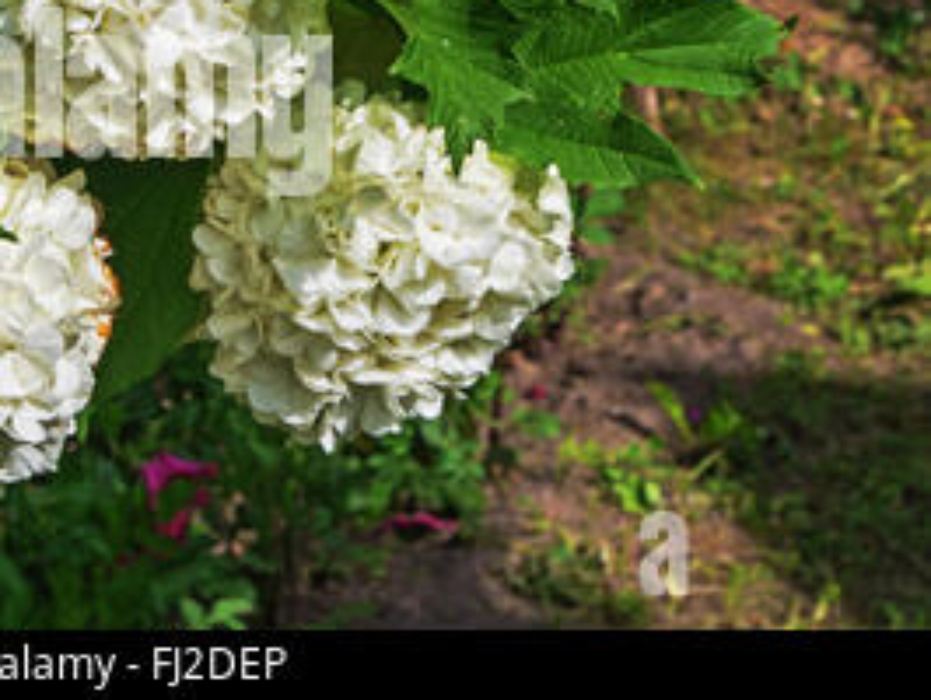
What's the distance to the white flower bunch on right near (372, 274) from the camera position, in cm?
52.0 centimeters
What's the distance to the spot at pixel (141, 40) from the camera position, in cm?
48.0 centimeters
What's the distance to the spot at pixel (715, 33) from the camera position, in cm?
51.8 centimeters
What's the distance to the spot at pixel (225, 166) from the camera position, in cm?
52.6 centimeters
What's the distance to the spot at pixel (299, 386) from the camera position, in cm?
53.3 centimeters
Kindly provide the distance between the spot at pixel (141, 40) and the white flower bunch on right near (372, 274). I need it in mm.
75 millimeters
